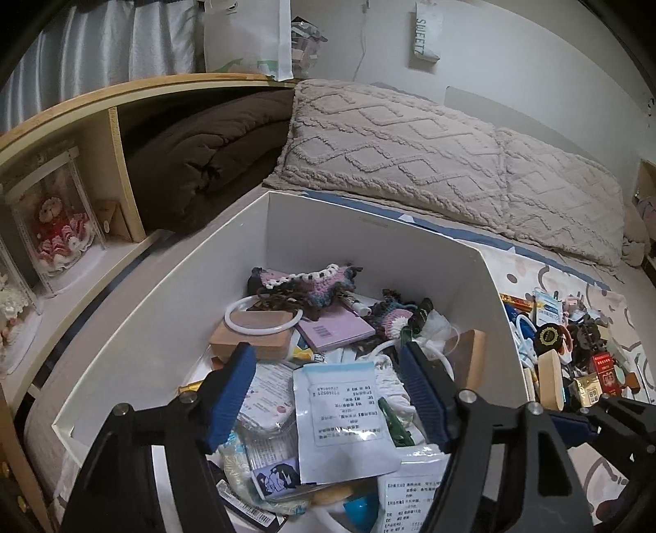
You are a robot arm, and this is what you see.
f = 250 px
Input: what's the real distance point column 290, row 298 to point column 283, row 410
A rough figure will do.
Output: 5 in
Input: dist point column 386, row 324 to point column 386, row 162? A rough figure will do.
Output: 19 in
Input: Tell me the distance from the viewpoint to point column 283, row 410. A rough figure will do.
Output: 6 in
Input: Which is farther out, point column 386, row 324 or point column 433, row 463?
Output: point column 386, row 324
